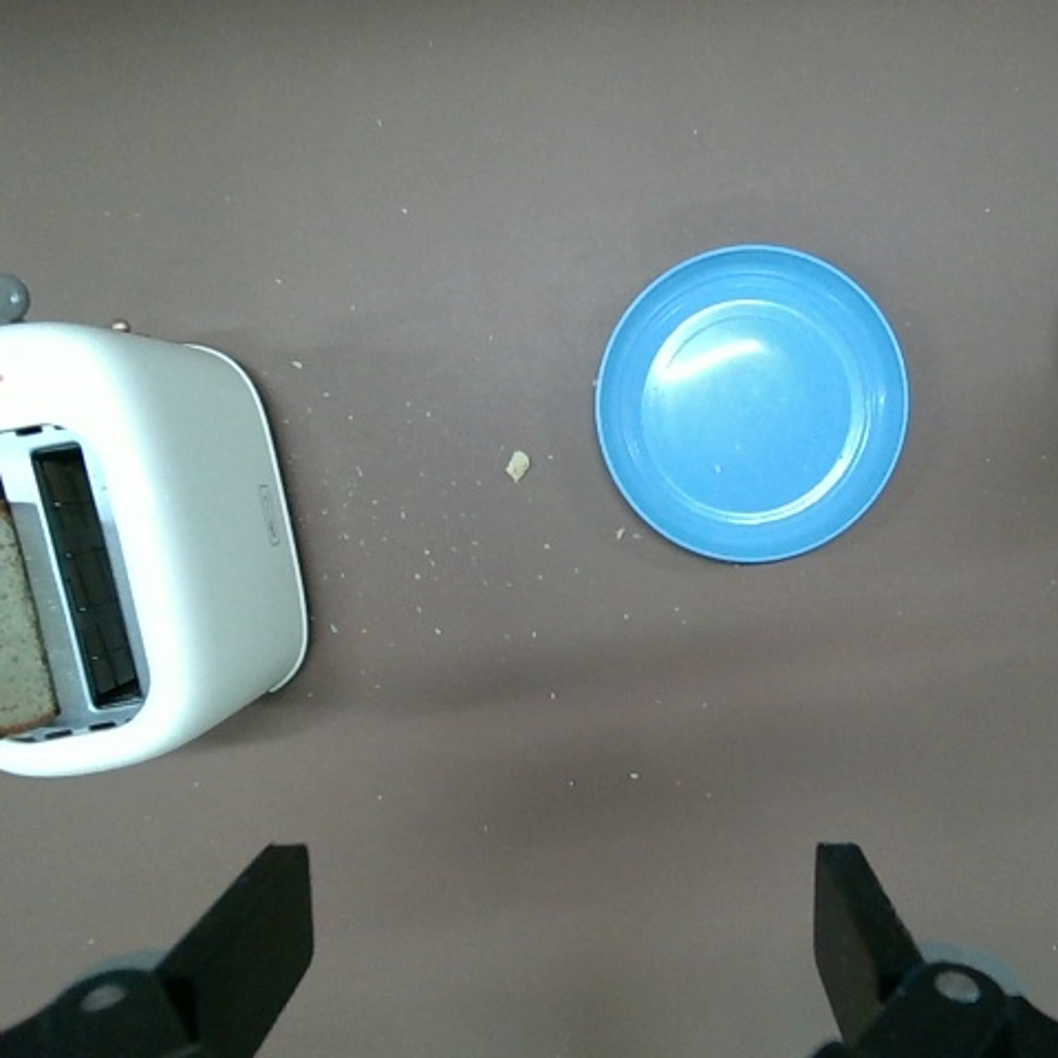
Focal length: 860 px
Nudging the blue plate at pixel [752, 380] so it sits nearer the image's vertical centre line means moving it which way, left or right?
A) right B) left
B) left
If someone accidentally deleted half the image and the toaster survived, which half went, left or right?
A) right B) left
A) right
To move the blue plate at pixel [752, 380] toward the frame edge it is already nearest, should the wrist yaw right or left?
A) right B) left
B) left
